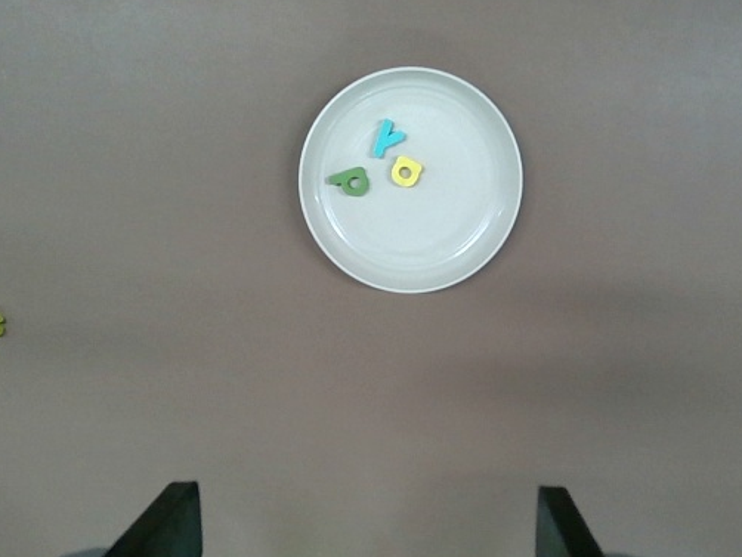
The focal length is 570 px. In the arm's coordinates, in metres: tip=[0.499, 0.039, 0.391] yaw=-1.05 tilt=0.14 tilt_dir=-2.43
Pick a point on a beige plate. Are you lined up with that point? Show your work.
Beige plate: at (438, 244)
Going straight down, the gripper lands at: (384, 251)
Error right in the picture ≈ 0.050 m
Error up in the picture ≈ 0.006 m
Picture right, in the arm's axes = (cos(yaw), sin(yaw)) = (cos(-1.05), sin(-1.05)) = (0.498, -0.867)
Picture up, in the arm's axes = (-sin(yaw), cos(yaw)) = (0.867, 0.498)
Move = error right × picture right + error up × picture up = 0.050 × (0.498, -0.867) + 0.006 × (0.867, 0.498) = (0.030, -0.040) m
New position = tip + move = (0.499, 0.039) + (0.030, -0.040) = (0.529, -0.001) m
Distance to move = √(0.030² + (-0.040)²) = 0.050 m
Lined up (within 0.02 m)? 0.050 ≥ 0.02, so no
